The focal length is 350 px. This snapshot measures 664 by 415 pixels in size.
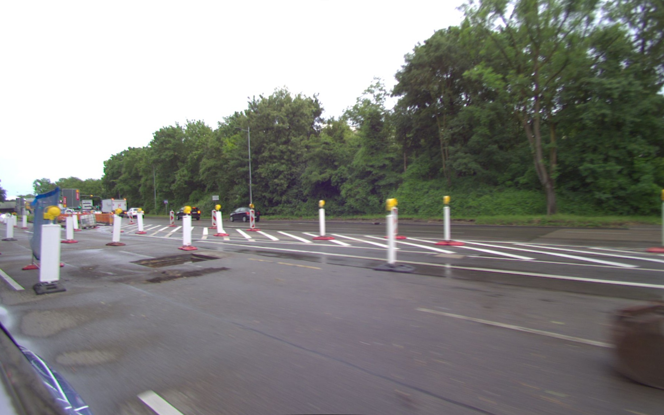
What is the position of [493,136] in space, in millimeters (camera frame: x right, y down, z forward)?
(12196, -4957, 25238)

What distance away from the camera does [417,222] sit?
81.4 ft

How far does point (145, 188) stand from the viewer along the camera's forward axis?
74.0 metres

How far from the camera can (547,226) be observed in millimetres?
18897

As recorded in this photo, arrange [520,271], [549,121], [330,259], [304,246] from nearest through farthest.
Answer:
1. [520,271]
2. [330,259]
3. [304,246]
4. [549,121]

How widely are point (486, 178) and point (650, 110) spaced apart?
9.39 metres

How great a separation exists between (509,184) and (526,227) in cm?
559

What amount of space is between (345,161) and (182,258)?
24872 millimetres

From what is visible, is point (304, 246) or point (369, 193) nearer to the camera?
point (304, 246)

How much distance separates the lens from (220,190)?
55.2m

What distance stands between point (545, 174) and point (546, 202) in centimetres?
195

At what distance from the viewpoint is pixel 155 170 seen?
6684cm

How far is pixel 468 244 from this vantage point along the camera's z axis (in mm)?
11452

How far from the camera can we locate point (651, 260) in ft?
24.8

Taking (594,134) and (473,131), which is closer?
(594,134)

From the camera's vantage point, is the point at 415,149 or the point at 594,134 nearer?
the point at 594,134

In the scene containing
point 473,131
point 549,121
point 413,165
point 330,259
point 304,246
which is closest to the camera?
point 330,259

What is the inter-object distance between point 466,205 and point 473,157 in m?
3.24

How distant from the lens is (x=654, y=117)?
17884mm

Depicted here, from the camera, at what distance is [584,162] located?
63.9ft

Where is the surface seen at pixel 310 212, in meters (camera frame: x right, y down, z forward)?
(-1.63, 0.58, 34.07)

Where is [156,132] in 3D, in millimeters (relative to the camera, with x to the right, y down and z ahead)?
(-31129, -13059, 62990)

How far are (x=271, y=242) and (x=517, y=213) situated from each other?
1565 centimetres
